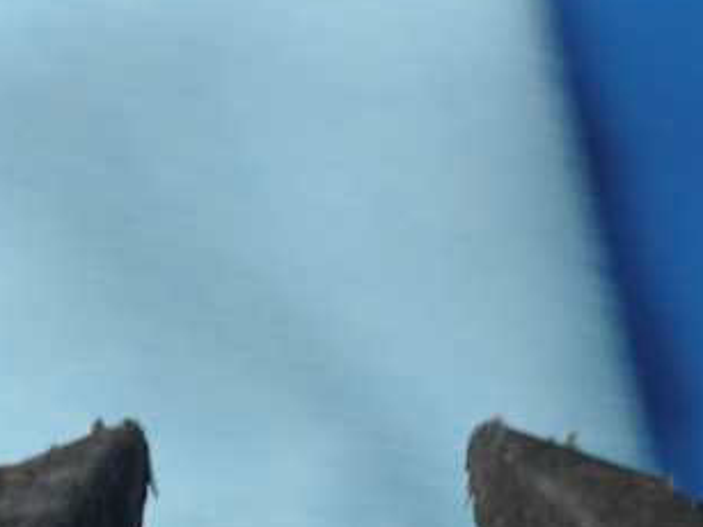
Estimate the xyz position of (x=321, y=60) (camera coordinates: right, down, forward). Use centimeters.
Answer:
(-0.5, -3.3, 24.6)

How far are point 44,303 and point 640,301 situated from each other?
0.10m

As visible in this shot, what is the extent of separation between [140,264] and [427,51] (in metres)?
0.06

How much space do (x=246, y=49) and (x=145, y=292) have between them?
0.143ft

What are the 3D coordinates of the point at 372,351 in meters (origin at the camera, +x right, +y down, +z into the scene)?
(0.003, 0.014, 0.233)

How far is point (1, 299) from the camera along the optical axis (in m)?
0.24

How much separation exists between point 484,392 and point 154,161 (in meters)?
0.07

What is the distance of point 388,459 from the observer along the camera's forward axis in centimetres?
22.8

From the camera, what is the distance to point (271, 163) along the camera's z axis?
24.1 cm

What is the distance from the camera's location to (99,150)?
24.4cm

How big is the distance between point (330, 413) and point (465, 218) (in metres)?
0.04

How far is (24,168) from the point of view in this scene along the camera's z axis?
0.24 metres

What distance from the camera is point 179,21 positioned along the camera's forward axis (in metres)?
0.25

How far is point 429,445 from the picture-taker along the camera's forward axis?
229 millimetres

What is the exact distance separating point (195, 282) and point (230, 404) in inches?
0.81

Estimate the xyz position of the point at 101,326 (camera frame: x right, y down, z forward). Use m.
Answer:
(-0.040, 0.010, 0.236)

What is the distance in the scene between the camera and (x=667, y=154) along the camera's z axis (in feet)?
0.80

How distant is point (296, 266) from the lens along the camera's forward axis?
236 mm
